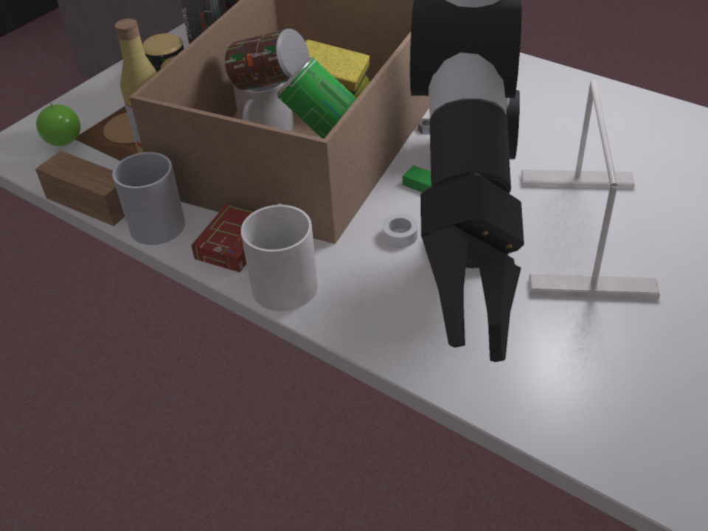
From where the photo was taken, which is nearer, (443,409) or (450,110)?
(450,110)

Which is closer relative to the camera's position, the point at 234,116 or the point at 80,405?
the point at 234,116

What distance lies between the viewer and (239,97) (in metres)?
1.318

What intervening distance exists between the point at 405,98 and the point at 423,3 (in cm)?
57.3

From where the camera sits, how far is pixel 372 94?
1.161 metres

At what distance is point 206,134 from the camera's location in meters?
1.143

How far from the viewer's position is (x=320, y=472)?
1.793 m

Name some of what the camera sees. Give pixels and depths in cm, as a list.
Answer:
- box (223, 240): 115.2 cm
- mug (283, 268): 103.8 cm

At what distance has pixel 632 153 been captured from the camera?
4.247ft

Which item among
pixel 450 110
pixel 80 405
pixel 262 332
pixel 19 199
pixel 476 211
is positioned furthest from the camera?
pixel 19 199

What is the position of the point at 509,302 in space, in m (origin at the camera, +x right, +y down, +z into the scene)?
(0.125, 0.029, 0.680)

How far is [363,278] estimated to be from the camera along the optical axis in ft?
3.693

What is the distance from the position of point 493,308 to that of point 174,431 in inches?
53.34

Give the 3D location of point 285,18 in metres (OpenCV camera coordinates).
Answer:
(-0.116, -0.423, 1.455)

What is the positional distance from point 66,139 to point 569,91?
826 millimetres

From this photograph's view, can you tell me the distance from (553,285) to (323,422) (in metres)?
0.921

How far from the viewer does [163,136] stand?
3.878 feet

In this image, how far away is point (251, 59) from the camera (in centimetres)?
123.6
